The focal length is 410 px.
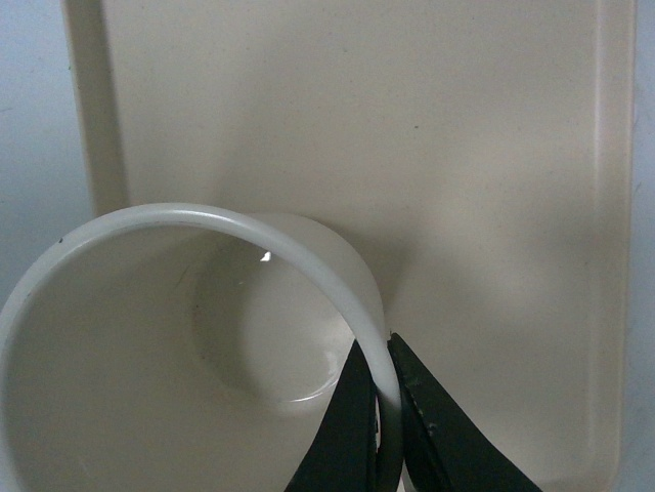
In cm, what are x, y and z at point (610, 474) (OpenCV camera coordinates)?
(13.0, 10.3, 18.7)

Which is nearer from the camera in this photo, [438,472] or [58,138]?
[438,472]

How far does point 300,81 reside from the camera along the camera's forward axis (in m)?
0.166

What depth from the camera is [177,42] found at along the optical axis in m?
0.163

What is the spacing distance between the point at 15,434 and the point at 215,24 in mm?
152

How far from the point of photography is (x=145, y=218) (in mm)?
78

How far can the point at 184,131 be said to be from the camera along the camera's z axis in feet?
0.548

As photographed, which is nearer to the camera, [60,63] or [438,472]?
[438,472]

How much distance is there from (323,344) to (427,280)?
5.3 cm

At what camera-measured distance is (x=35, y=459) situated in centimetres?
9.1

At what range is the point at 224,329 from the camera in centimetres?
17.0

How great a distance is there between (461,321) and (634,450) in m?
0.111

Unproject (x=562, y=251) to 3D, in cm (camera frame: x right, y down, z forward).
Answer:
(10.4, 0.0, 17.9)

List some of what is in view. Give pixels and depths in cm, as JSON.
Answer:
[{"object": "mug", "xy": [185, 219], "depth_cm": 7.8}]

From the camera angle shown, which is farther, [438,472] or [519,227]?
[519,227]

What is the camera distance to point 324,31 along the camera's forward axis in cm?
16.4

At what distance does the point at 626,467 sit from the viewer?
0.644 feet

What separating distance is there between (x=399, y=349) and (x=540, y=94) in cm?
14.0
